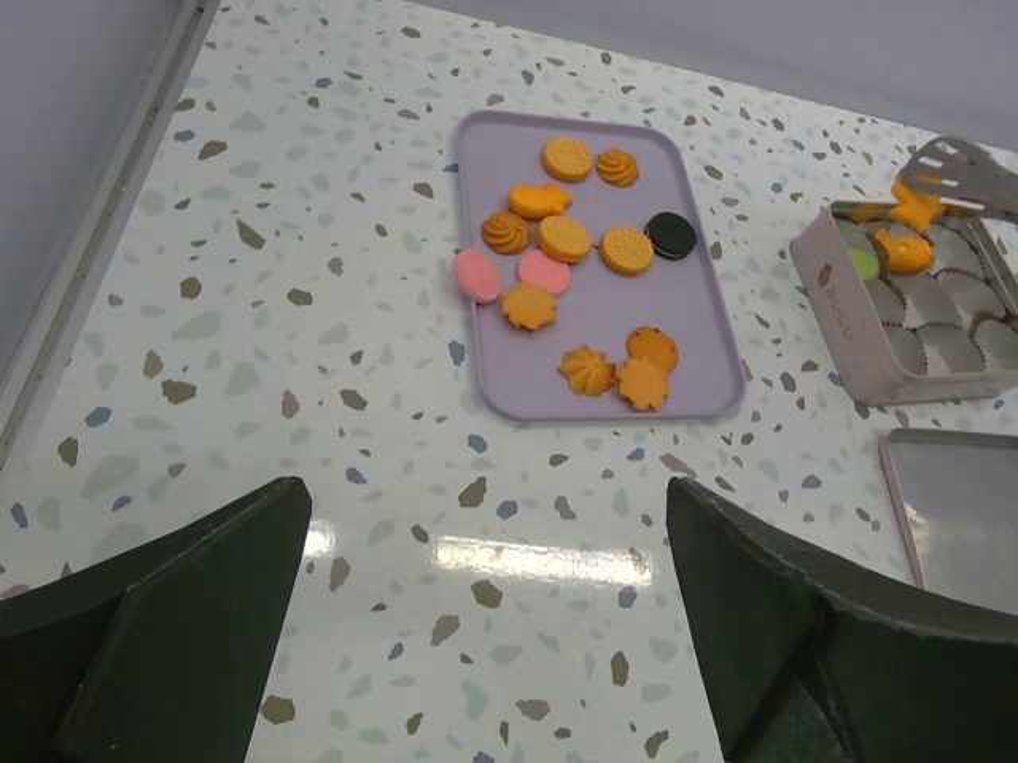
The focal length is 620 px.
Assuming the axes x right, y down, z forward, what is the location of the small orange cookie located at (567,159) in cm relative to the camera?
(4.4, -20.7, 56.5)
